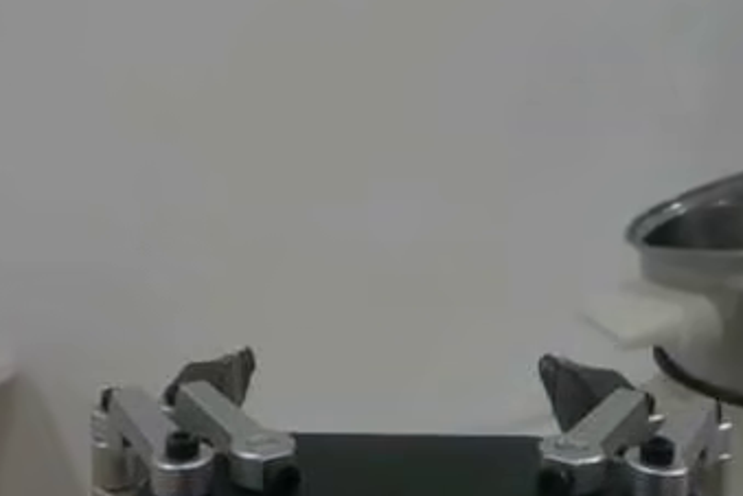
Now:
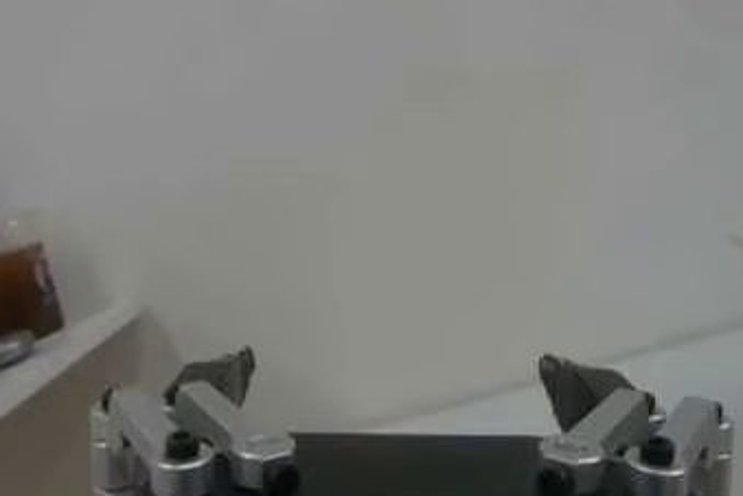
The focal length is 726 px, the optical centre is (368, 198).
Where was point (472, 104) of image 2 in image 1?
[363, 179]
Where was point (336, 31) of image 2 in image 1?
[236, 101]
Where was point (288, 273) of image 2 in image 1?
[173, 337]
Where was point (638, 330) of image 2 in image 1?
[514, 404]
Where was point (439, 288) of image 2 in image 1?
[324, 358]
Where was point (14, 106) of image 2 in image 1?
out of view
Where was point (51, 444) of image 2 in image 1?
out of view
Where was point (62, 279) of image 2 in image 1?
out of view
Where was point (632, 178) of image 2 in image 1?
[511, 257]
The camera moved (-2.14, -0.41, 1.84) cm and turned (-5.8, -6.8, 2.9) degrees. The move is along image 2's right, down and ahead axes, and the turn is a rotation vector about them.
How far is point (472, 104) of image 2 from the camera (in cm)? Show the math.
Same point in image 1: (363, 179)
Lens distortion: small
Without the rotation = (363, 179) rotated by (5.8, 6.8, -2.9) degrees = (447, 103)
Shift in x = 447 − 472 = -25 px
Pixels from centre = 447 − 368 = 79 px
Depth = (focal length × move right − pixels from centre × move ahead) / shift = (726 × (-2.14) − 79 × 1.84) / (-25) = (-1553.64 − 145.36) / (-25) = -1699 / (-25) = 68.0 cm
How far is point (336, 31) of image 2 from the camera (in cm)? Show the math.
Same point in image 1: (236, 101)
Lens distortion: small
Without the rotation = (236, 101) rotated by (5.8, 6.8, -2.9) degrees = (315, 32)
Shift in x = 315 − 336 = -21 px
Pixels from centre = 315 − 368 = -53 px
Depth = (focal length × move right − pixels from centre × move ahead) / shift = (726 × (-2.14) − (-53) × 1.84) / (-21) = (-1553.64 − (-97.52)) / (-21) = -1456.12 / (-21) = 69.3 cm
